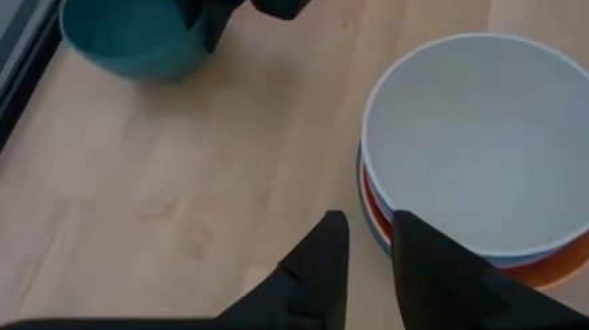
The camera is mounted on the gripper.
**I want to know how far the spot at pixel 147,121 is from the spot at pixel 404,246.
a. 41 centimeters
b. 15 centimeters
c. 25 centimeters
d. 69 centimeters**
a. 41 centimeters

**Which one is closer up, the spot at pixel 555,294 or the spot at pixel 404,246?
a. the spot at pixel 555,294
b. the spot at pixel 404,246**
b. the spot at pixel 404,246

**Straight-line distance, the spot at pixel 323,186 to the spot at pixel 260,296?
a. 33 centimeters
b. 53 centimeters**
a. 33 centimeters

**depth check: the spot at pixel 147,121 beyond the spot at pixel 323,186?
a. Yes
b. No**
a. Yes

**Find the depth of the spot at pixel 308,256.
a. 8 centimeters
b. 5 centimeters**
a. 8 centimeters

